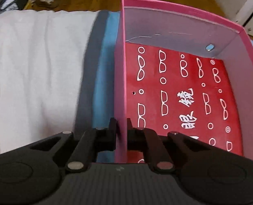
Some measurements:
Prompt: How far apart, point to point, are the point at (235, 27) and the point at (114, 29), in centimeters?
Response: 22 centimeters

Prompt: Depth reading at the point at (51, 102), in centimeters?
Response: 21 centimeters

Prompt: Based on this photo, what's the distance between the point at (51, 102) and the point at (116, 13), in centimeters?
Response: 23 centimeters

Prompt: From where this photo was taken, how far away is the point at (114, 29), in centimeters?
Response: 27 centimeters

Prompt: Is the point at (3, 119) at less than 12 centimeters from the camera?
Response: No

